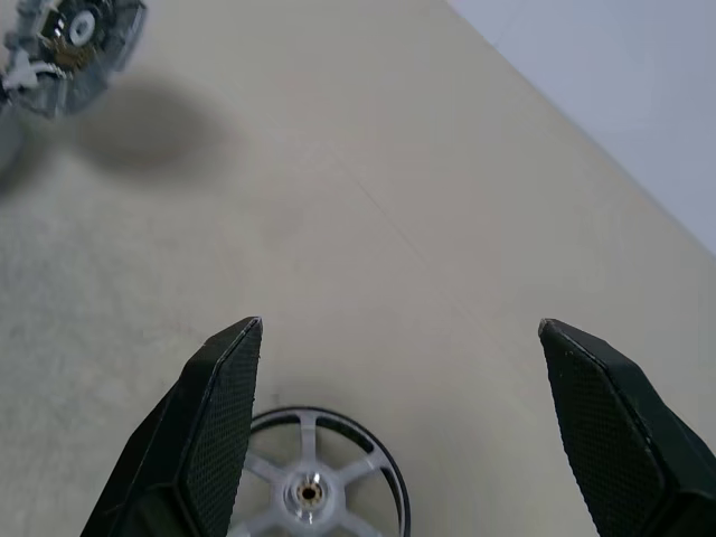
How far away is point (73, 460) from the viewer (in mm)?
146

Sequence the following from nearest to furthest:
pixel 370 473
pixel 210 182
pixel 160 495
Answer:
pixel 160 495 < pixel 370 473 < pixel 210 182

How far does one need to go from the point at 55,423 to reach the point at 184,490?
120 millimetres

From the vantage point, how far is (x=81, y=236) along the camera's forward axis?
0.196m

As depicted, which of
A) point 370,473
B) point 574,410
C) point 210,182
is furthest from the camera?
point 210,182

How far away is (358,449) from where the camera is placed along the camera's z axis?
0.568 feet

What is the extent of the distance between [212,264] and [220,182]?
0.055 meters

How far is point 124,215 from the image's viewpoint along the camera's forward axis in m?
0.207

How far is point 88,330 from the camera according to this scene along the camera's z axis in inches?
6.87

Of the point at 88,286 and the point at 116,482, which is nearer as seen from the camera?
the point at 116,482

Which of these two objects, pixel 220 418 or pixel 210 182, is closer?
pixel 220 418

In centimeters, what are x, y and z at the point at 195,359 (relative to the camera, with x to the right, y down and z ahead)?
(-2.9, 1.7, 8.0)

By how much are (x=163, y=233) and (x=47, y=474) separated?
108mm

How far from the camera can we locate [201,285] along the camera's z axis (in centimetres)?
19.9

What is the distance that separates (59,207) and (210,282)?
7.7 cm

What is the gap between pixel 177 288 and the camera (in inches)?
7.74

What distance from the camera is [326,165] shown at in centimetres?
28.8

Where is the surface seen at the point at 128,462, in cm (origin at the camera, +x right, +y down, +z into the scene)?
(-3.2, 2.8, 6.3)

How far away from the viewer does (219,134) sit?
25.9 cm

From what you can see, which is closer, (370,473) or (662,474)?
(662,474)

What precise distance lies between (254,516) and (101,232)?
0.140 m

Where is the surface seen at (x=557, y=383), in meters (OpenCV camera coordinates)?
(0.045, 0.025, 0.095)

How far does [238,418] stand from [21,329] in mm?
128
